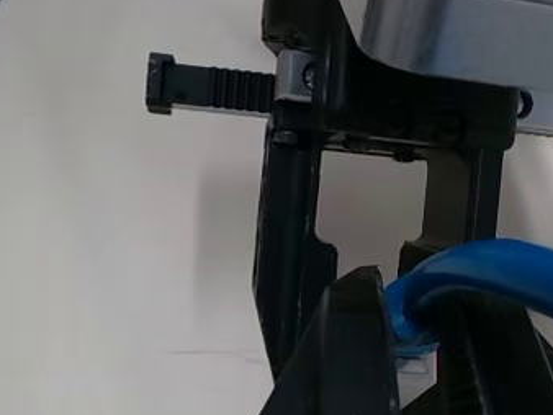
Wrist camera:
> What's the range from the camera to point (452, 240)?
12.6 cm
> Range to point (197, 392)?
15.8 cm
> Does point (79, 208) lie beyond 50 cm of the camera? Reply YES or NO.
NO
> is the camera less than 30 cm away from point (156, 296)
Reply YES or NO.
YES
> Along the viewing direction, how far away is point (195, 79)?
14.3 cm
